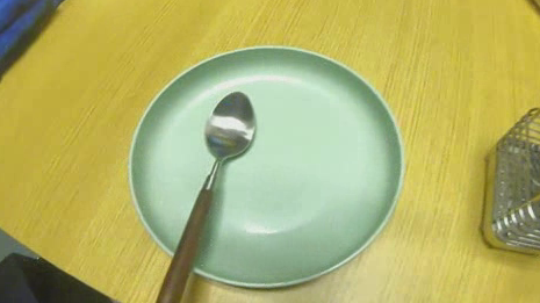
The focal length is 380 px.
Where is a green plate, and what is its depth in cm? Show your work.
Pixel: (310, 187)
Edge pixels: (129, 167), (403, 167)
Span in pixels = 403 − 129 = 274 px
Real span ≈ 20.7 cm
Depth = focal length × real span ÷ span in pixels = 380 × 20.7 ÷ 274 = 28.7 cm
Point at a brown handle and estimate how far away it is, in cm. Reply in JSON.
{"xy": [181, 268], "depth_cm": 22.4}
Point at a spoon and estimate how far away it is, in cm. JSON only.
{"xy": [232, 121], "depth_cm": 30.3}
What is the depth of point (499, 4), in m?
0.36
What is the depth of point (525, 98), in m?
0.30
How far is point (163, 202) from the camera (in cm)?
28.3
